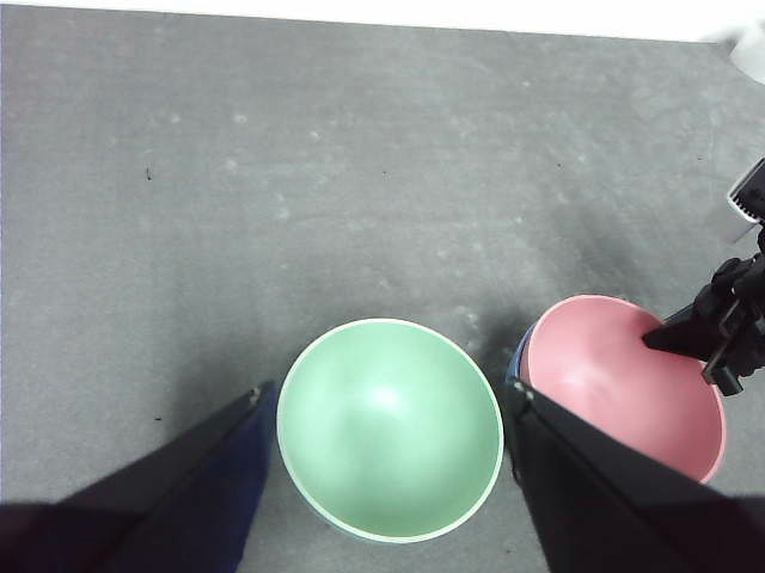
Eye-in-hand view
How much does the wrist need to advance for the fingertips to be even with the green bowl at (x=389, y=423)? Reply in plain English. The fingertips would draw level with the green bowl at (x=389, y=423) after a forward move of 0.240 m.
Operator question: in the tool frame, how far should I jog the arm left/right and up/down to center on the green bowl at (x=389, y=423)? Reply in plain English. Aligning the claw with the green bowl at (x=389, y=423) in the gripper's frame takes 0.002 m left and 0.173 m down.
